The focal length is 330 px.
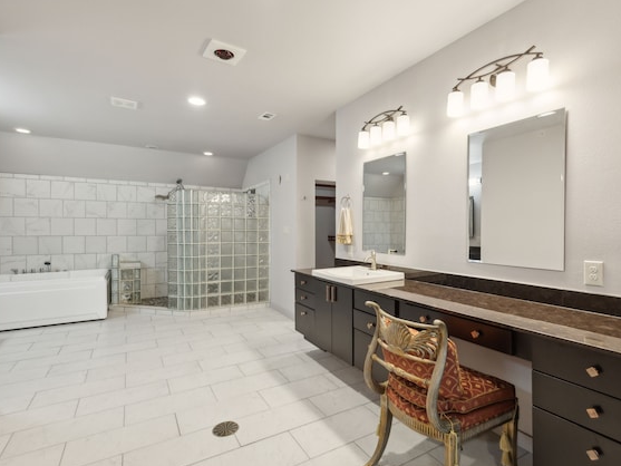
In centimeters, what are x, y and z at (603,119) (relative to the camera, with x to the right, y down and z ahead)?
(135, -52, 146)

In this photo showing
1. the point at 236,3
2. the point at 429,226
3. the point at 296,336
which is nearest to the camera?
the point at 236,3

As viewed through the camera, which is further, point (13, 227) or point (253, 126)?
point (13, 227)

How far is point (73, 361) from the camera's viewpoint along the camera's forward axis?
310cm

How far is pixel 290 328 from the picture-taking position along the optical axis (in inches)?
159

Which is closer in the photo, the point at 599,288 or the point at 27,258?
the point at 599,288

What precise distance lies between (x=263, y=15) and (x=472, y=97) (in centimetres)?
133

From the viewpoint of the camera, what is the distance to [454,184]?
2.20 meters

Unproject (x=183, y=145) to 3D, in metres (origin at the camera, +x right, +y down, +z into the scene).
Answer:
(-1.84, -1.27, 4.94)

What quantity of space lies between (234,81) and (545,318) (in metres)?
2.76

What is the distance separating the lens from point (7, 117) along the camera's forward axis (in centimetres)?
382

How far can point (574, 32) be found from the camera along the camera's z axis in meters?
1.55

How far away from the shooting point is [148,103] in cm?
333

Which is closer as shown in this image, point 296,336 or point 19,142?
point 296,336

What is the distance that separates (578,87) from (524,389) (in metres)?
1.58

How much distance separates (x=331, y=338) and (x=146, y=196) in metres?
4.36

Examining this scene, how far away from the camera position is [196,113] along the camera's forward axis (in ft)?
11.8

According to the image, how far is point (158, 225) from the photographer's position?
5712 millimetres

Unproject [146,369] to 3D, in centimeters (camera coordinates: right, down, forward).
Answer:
(-140, 117, 291)

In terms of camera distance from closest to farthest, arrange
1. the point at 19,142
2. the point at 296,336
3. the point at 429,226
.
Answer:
the point at 429,226
the point at 296,336
the point at 19,142

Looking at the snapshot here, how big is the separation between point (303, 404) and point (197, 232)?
123 inches

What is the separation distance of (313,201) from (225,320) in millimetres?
1962

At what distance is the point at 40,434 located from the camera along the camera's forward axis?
2009mm
